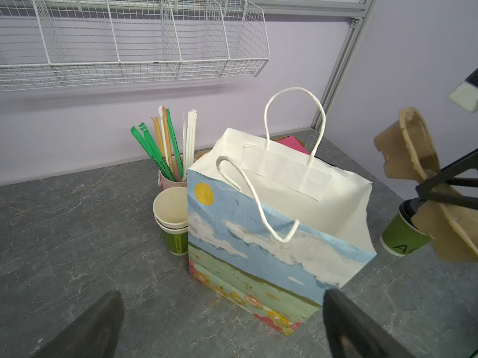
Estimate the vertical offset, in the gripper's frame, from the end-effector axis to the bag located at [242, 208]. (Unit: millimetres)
Down 44 mm

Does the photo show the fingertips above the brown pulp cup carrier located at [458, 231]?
No

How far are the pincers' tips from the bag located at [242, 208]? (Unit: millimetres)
Around 153 mm

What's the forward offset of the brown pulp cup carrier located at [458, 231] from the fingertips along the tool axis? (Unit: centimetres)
Around 13.5 cm

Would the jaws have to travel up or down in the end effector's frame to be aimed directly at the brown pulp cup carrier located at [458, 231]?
Down

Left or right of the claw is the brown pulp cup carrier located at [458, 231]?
Right

